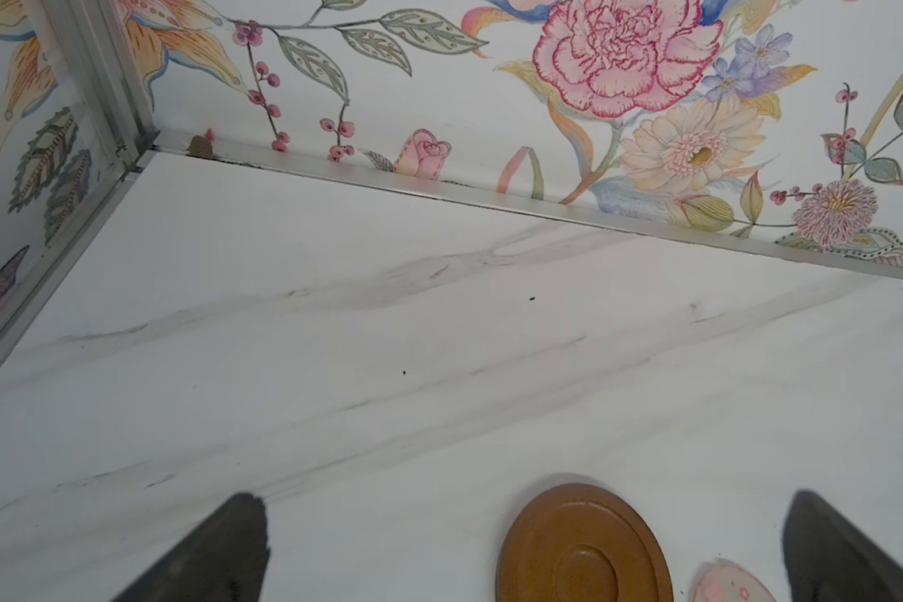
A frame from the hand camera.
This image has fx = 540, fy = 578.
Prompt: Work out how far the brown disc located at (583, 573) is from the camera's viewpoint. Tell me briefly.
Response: Close to 33.0 centimeters.

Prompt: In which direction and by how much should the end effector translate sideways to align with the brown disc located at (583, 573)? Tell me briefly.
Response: About 3.9 centimeters to the right.

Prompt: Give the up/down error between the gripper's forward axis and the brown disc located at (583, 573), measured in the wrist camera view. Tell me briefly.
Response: 24.2 centimeters down relative to the gripper axis.

